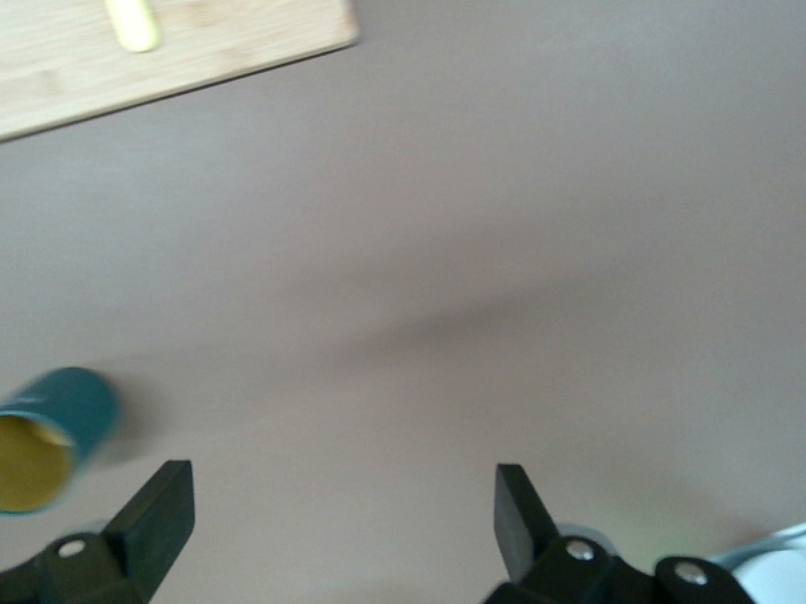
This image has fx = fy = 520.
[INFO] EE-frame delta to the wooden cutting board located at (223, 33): left: 11.3 centimetres, up: 23.0 centimetres and forward: 26.6 centimetres
